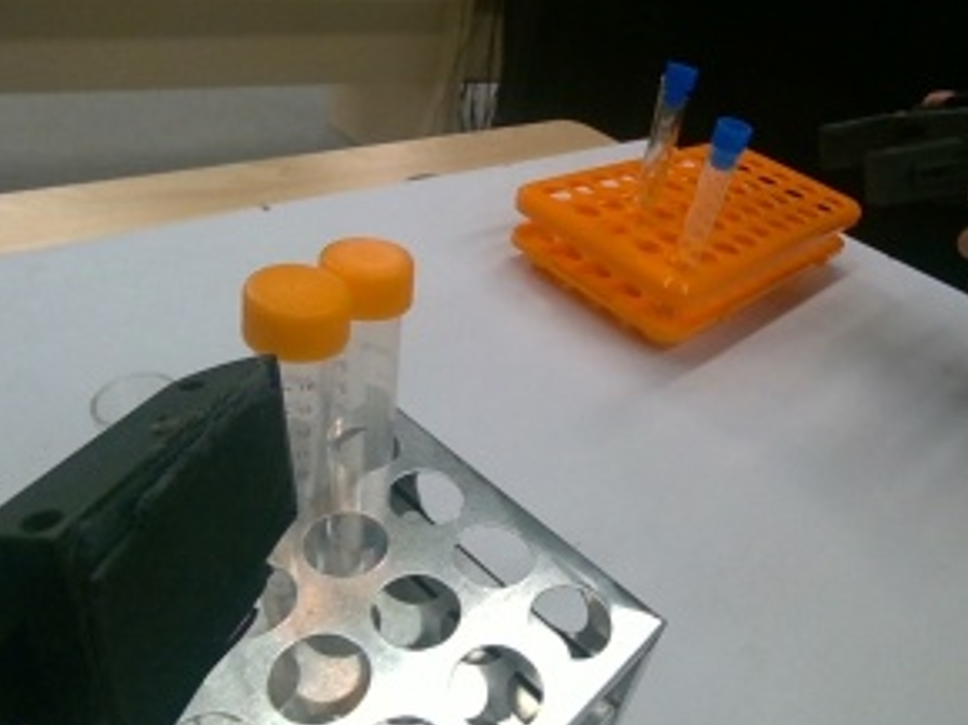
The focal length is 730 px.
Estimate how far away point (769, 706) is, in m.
0.24
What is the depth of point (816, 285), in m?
0.51
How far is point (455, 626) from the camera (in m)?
0.15
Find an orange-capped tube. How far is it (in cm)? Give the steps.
Pixel: (322, 325)
Edges: (245, 314), (348, 314)
Size in the image = 348 - 245 = 103 px
Physical size: about 1.9 cm
Distance = focal length * physical size / size in the image = 730 * 1.9 / 103 = 13.5 cm
